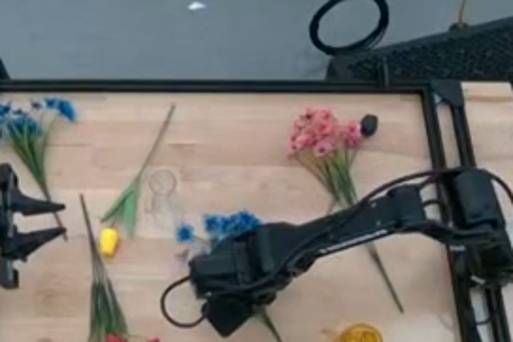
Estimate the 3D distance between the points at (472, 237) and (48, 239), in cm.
56.3
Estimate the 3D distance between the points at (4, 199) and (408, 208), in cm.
55.9
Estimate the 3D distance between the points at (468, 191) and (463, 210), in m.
0.023
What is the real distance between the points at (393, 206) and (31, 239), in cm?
49.7
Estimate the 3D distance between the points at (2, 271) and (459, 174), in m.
0.604
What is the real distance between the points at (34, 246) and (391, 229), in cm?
50.1
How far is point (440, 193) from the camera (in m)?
0.722
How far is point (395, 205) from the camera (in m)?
0.691
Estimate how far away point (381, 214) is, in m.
0.700
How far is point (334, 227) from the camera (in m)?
0.734
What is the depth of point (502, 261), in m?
0.878
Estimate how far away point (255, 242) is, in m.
0.788
